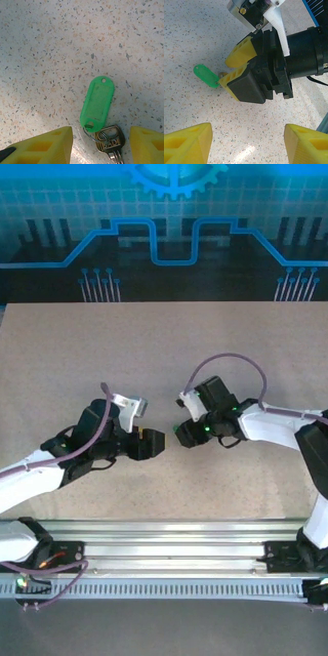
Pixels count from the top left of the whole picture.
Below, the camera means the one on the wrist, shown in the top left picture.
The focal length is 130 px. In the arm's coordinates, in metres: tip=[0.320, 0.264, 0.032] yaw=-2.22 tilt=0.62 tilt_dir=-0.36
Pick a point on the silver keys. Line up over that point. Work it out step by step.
Silver keys: pixel (110, 143)
Going straight down, the gripper lands at: (105, 127)
Offset right in the picture ≈ 0.004 m
Offset up in the picture ≈ -0.013 m
Picture right, in the arm's axes = (cos(yaw), sin(yaw)) = (cos(-2.22), sin(-2.22)) = (-0.605, -0.797)
Picture up, in the arm's axes = (-sin(yaw), cos(yaw)) = (0.797, -0.605)
Move = offset right · picture right + offset up · picture up = 0.004 · (-0.605, -0.797) + (-0.013) · (0.797, -0.605) = (-0.013, 0.005) m
New position = tip + move = (0.320, 0.264) + (-0.013, 0.005) = (0.307, 0.269) m
Length of the move = √((-0.013)² + 0.005²) = 0.014 m
Lined up before the move (within 0.02 m)? 0.014 < 0.02, so yes
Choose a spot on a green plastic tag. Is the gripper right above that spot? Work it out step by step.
Green plastic tag: pixel (97, 103)
Going straight down, the gripper lands at: (105, 127)
Offset right in the picture ≈ -0.007 m
Offset up in the picture ≈ 0.020 m
Picture right, in the arm's axes = (cos(yaw), sin(yaw)) = (cos(-2.22), sin(-2.22)) = (-0.605, -0.797)
Picture up, in the arm's axes = (-sin(yaw), cos(yaw)) = (0.797, -0.605)
Move = offset right · picture right + offset up · picture up = -0.007 · (-0.605, -0.797) + 0.020 · (0.797, -0.605) = (0.020, -0.007) m
New position = tip + move = (0.320, 0.264) + (0.020, -0.007) = (0.340, 0.257) m
Length of the move = √(0.020² + (-0.007)²) = 0.021 m
Lined up (within 0.02 m)? 0.021 ≥ 0.02, so no
